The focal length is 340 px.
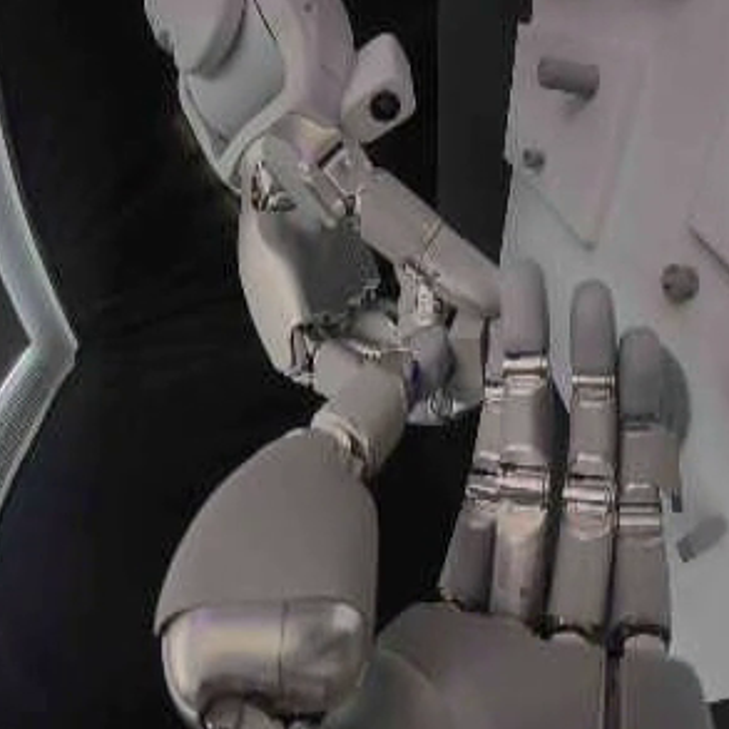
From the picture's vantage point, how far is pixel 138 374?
4.080 feet

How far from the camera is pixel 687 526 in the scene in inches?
4.70

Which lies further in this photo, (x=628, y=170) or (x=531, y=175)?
(x=531, y=175)

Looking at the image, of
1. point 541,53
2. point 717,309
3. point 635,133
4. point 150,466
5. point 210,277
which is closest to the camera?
point 717,309

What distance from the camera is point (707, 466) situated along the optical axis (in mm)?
107

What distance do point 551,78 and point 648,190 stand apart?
0.246 feet

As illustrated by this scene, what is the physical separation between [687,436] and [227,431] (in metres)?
1.031

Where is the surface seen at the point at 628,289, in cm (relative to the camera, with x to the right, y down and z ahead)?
(15.8, -4.2, 16.5)

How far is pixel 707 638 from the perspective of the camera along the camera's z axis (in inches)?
3.68

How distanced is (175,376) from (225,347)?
0.209m

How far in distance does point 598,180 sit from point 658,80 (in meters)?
0.065

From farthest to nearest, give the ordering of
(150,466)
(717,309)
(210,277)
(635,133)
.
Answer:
(210,277), (150,466), (635,133), (717,309)

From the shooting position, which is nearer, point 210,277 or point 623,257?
point 623,257

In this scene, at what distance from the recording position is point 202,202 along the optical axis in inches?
48.97

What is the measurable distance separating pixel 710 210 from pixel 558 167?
130 mm

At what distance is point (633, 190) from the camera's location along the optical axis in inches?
5.81

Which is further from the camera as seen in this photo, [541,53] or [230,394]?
[230,394]

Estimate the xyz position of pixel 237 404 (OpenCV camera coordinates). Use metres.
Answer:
(-0.402, 0.093, 1.042)

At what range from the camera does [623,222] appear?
0.528ft

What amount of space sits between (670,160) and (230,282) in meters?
1.555

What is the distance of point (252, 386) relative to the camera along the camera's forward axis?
1085 millimetres

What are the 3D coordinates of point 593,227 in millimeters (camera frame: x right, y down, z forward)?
(147, -78, 185)

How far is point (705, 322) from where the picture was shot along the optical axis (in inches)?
4.23
